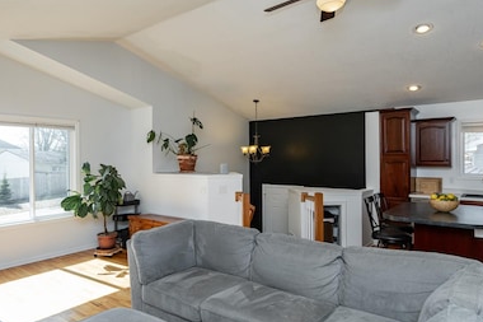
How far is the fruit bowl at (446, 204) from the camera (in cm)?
350.2
